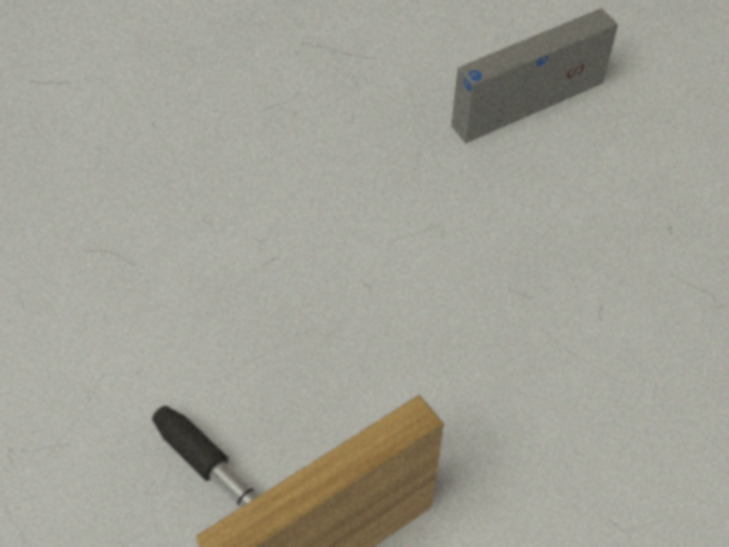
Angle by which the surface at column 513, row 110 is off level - 90°
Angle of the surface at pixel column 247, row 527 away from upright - 90°
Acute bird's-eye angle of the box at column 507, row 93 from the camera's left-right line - 30°
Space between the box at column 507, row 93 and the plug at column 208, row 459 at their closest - 0.144m
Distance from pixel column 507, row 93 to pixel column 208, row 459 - 0.166m
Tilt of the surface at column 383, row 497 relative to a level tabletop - 90°
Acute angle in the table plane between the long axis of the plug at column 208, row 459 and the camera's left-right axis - 45°
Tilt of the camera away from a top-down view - 35°
